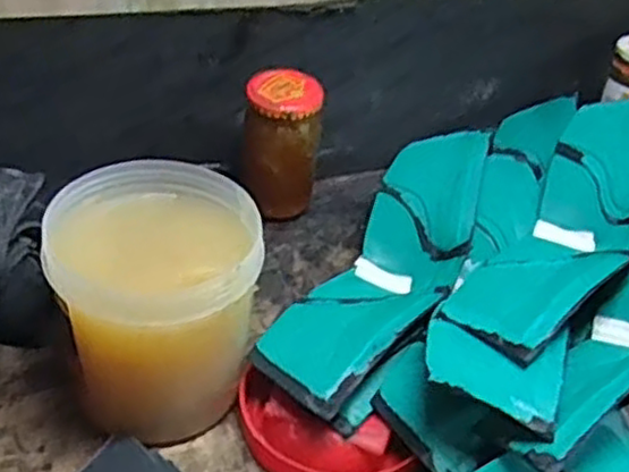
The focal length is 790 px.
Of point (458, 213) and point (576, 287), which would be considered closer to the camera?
point (576, 287)

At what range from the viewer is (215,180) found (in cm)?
47.8

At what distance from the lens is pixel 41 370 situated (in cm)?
51.4

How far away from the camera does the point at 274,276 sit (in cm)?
61.5

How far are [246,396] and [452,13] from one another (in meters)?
0.409

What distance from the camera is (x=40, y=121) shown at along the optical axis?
64.4 centimetres

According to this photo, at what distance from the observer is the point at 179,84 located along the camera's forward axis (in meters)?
0.658

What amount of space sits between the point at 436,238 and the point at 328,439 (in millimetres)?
187

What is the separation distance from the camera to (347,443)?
468 millimetres

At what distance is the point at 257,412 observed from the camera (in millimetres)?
489

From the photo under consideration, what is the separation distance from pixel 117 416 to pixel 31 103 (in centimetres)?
29.1

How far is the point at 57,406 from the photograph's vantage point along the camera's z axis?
493 mm

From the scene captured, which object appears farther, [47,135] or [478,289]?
[47,135]

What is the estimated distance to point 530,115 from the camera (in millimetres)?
776

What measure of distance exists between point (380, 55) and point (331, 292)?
0.261 m

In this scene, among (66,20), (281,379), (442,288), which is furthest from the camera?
(66,20)

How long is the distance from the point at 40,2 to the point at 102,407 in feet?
1.021

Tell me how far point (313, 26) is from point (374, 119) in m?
0.121

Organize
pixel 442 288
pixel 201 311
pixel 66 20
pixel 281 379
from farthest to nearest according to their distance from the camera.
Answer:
pixel 66 20 → pixel 442 288 → pixel 281 379 → pixel 201 311

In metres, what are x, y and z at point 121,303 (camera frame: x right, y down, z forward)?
(-0.099, 0.035, 0.407)

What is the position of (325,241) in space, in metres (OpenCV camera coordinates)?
(0.009, 0.004, 0.659)

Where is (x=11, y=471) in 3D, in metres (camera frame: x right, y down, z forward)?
(-0.174, 0.135, 0.456)

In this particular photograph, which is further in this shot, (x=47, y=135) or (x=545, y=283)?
(x=47, y=135)
